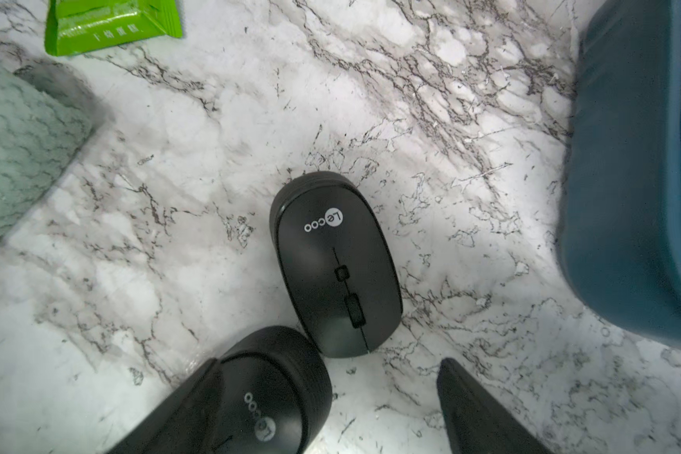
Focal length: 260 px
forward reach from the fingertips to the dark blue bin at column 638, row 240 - 43 millimetres
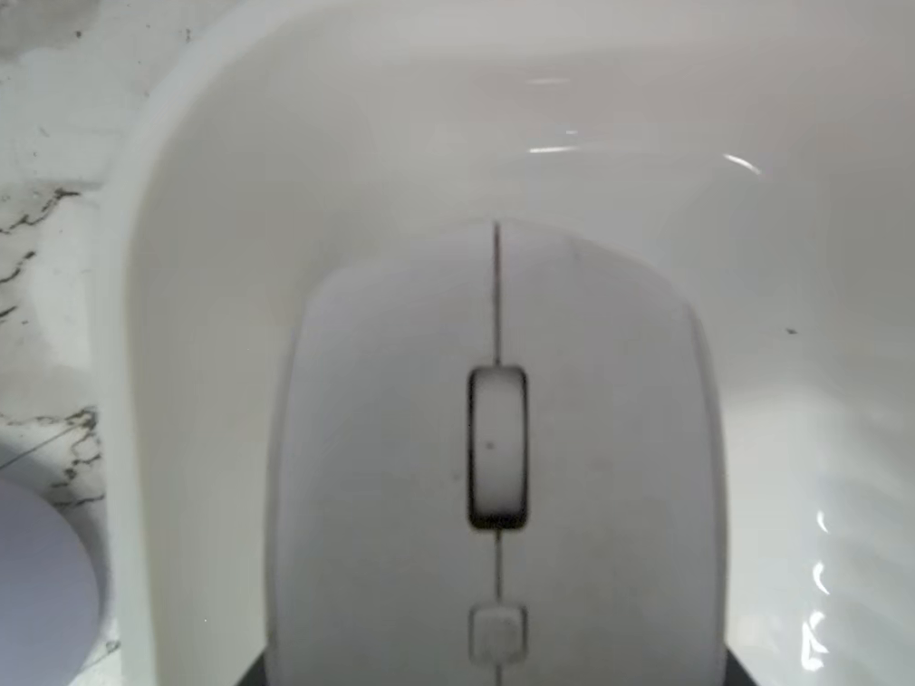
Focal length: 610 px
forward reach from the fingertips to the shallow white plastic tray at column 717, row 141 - 101 millimetres
